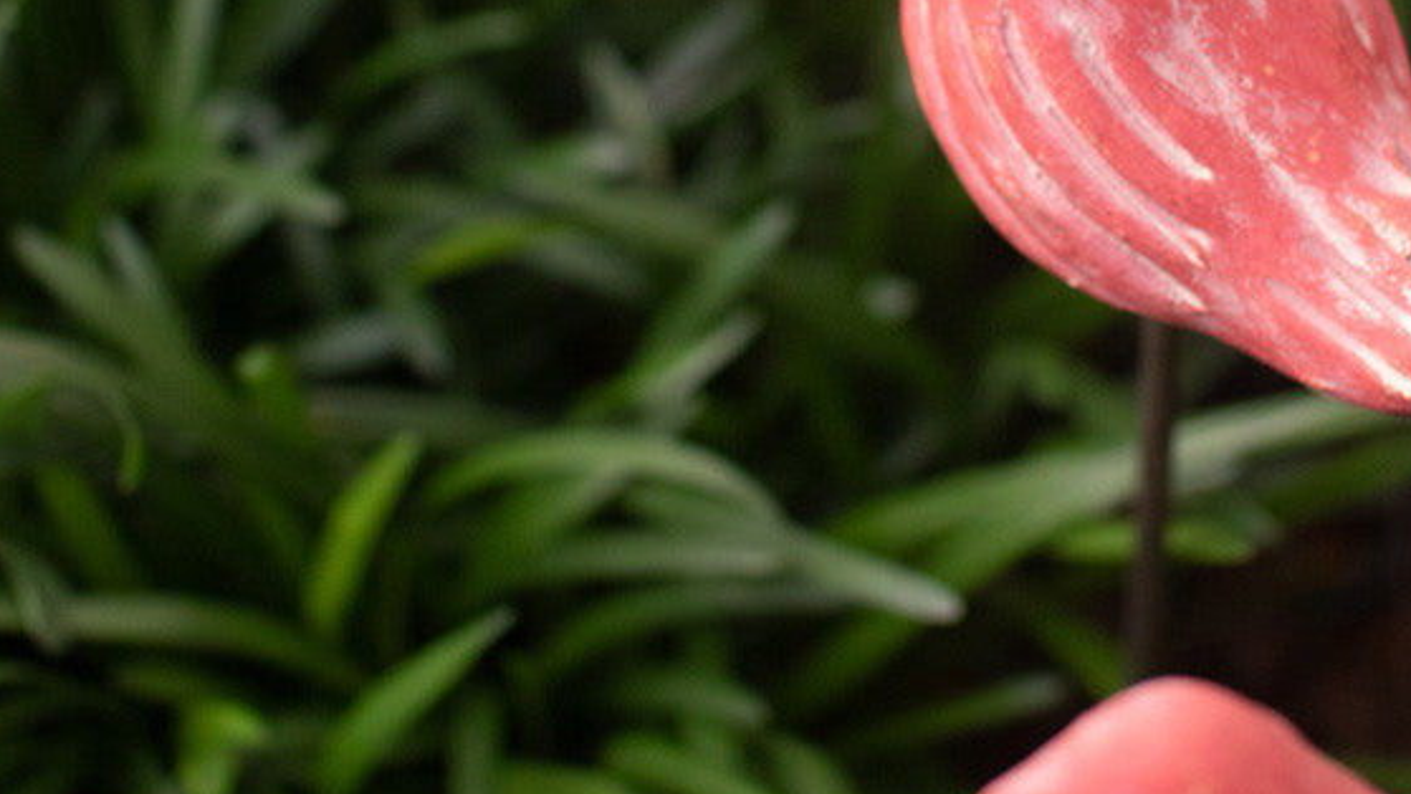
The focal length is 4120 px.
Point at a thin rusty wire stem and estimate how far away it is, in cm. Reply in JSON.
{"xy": [1149, 504], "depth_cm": 47.3}
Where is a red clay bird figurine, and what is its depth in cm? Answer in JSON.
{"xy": [1187, 51], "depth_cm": 40.0}
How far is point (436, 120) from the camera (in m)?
0.63
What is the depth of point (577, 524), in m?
0.56
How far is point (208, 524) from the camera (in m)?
0.55
